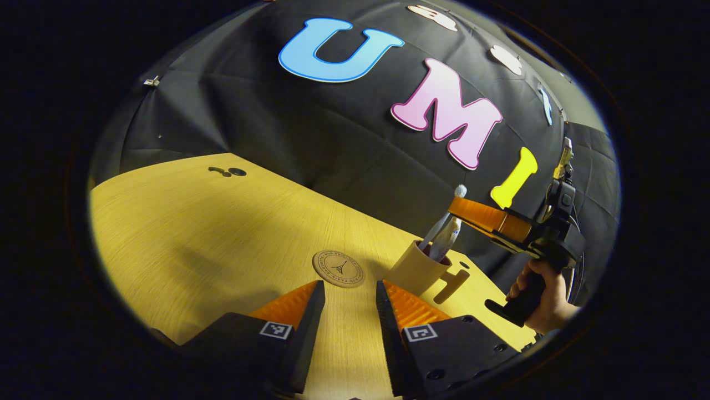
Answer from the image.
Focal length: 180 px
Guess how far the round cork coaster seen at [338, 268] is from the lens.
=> 0.256 metres.
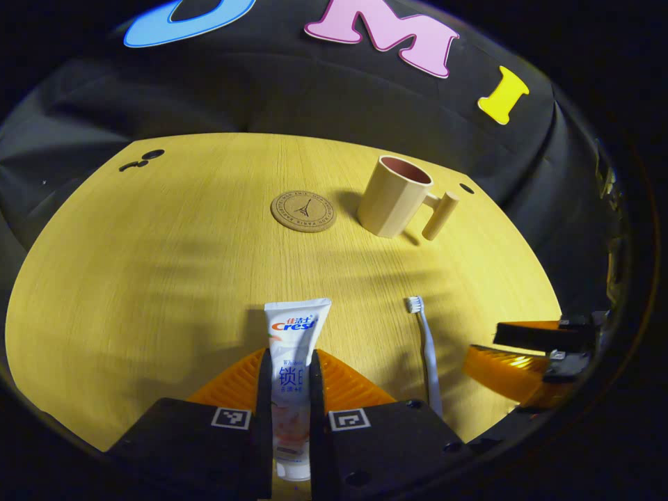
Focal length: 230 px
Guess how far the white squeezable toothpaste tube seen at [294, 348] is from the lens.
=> 0.122 metres.
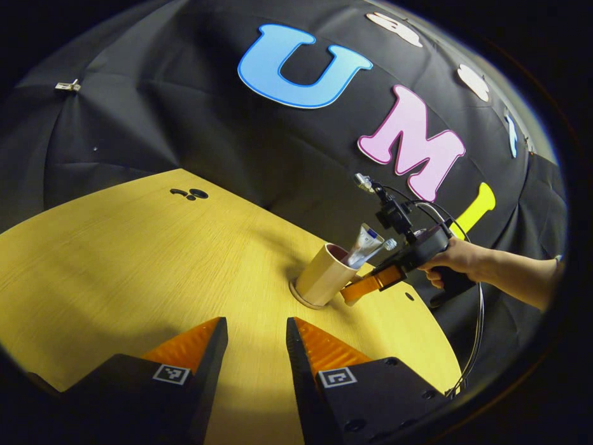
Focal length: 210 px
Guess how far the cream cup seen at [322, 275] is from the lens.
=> 0.317 metres.
